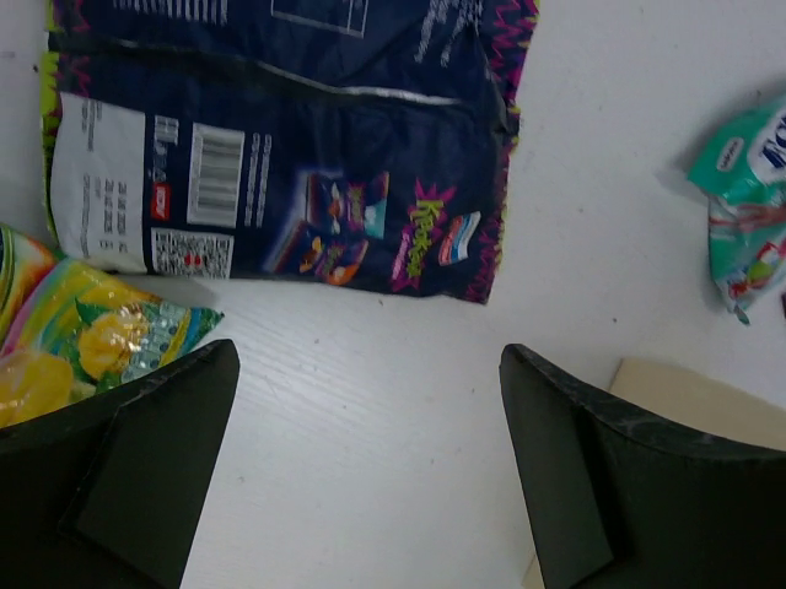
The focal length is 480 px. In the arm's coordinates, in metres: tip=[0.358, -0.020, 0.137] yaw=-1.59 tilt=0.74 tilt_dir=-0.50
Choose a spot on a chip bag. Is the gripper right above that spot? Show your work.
Chip bag: pixel (89, 334)
Going straight down, the gripper lands at: (287, 280)
Gap right in the image ≈ -0.090 m
Gap up in the image ≈ -0.010 m
Image right, in the arm's axes = (cos(yaw), sin(yaw)) = (cos(-1.59), sin(-1.59)) = (-0.019, -1.000)
Image up, in the arm's axes = (-sin(yaw), cos(yaw)) = (1.000, -0.019)
Move = gap right × image right + gap up × image up = -0.090 × (-0.019, -1.000) + (-0.010) × (1.000, -0.019) = (-0.008, 0.090) m
Target = tip + move = (0.358, -0.020) + (-0.008, 0.090) = (0.350, 0.070) m
Distance to move = √((-0.008)² + 0.090²) = 0.090 m
Lined up (within 0.02 m)? 0.090 ≥ 0.02, so no
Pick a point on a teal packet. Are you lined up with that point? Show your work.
Teal packet: pixel (741, 166)
Going straight down, the gripper lands at: (287, 280)
Gap right in the image ≈ 0.281 m
Gap up in the image ≈ 0.060 m
Image right, in the arm's axes = (cos(yaw), sin(yaw)) = (cos(-1.59), sin(-1.59)) = (-0.019, -1.000)
Image up, in the arm's axes = (-sin(yaw), cos(yaw)) = (1.000, -0.019)
Move = gap right × image right + gap up × image up = 0.281 × (-0.019, -1.000) + 0.060 × (1.000, -0.019) = (0.055, -0.282) m
Target = tip + move = (0.358, -0.020) + (0.055, -0.282) = (0.413, -0.302) m
Distance to move = √(0.055² + (-0.282)²) = 0.287 m
Lined up (within 0.02 m)? 0.287 ≥ 0.02, so no
